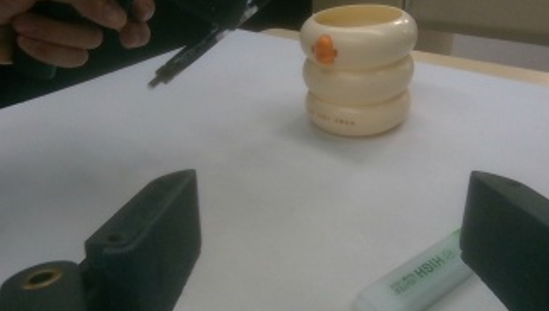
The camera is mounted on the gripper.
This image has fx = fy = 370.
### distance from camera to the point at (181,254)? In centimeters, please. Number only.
8.3

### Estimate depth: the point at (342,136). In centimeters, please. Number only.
34.5

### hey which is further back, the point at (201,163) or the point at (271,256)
point at (201,163)

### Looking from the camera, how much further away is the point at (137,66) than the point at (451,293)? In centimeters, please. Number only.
38.5

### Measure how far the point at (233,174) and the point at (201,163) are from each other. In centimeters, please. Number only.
3.8

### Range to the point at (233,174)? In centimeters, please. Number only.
31.3

